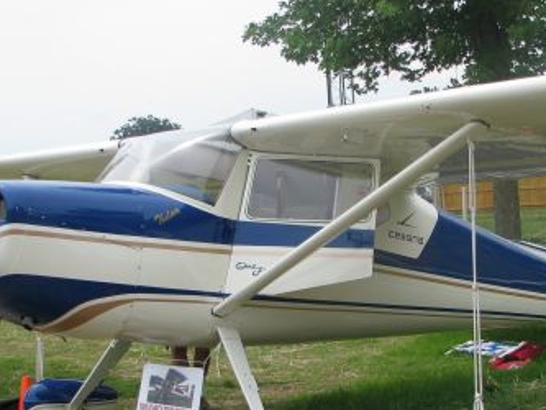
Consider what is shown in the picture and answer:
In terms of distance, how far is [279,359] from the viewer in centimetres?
1047

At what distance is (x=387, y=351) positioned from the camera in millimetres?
10305

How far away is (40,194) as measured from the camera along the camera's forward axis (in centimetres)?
517

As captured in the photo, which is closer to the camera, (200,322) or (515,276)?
(200,322)

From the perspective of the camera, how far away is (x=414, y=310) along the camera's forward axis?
6838 millimetres

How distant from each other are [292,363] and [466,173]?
3.95 m

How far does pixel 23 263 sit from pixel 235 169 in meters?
1.55

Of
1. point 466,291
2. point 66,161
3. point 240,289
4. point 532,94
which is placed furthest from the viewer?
point 66,161

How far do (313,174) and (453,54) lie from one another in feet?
28.5

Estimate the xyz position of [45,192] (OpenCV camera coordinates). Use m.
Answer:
(-1.31, -0.07, 5.19)

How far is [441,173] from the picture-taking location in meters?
7.06

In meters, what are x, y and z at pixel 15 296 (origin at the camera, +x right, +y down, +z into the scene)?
(-1.48, 0.53, 5.16)

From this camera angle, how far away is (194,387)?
5.76 metres

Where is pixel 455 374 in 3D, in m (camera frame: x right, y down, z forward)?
(1.80, 1.68, 8.51)

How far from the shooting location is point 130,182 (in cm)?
578

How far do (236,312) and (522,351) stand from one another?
4100 mm

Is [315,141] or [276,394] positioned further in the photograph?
[276,394]

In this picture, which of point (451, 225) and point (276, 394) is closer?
point (451, 225)

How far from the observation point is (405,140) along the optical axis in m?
5.88

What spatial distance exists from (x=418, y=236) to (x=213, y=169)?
72.9 inches

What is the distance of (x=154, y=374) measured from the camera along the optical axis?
19.4 feet

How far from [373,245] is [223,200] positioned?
109 centimetres

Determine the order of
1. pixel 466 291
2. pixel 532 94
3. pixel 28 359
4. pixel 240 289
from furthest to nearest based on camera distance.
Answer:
pixel 28 359, pixel 466 291, pixel 240 289, pixel 532 94
